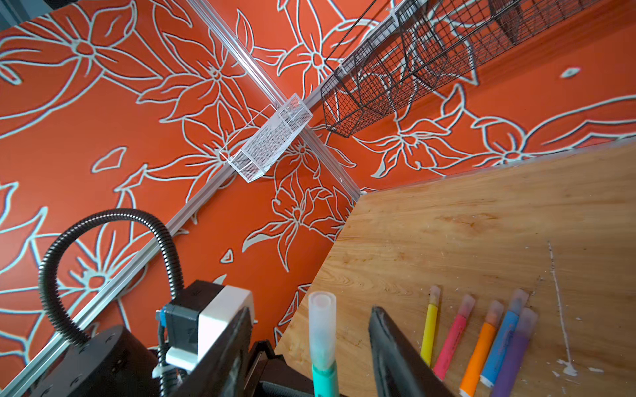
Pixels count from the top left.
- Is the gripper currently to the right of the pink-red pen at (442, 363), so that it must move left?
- Nope.
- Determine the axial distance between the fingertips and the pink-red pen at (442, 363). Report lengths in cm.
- About 12.5 cm.
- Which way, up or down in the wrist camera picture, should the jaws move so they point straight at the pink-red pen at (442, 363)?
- Down.
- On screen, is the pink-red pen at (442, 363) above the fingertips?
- Nope.
